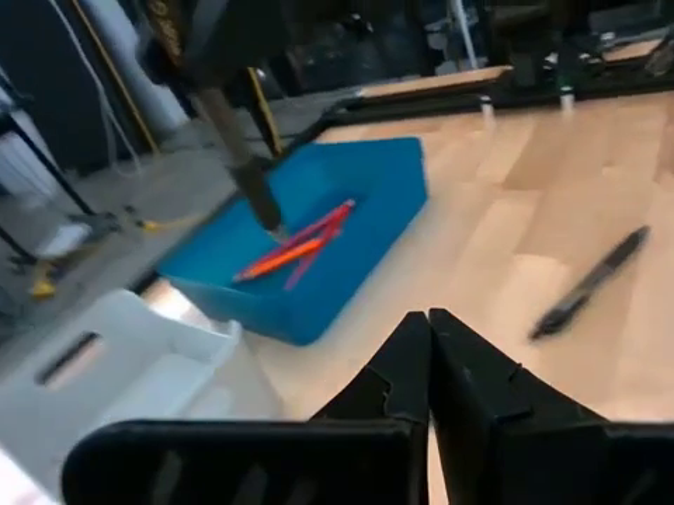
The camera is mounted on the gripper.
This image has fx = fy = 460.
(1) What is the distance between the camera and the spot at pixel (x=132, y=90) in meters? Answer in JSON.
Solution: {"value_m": 4.49}
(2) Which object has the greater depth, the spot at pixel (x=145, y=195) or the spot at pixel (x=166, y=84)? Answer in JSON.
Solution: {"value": "spot at pixel (x=145, y=195)"}
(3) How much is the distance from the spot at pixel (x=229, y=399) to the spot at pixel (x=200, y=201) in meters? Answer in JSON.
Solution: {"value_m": 3.18}
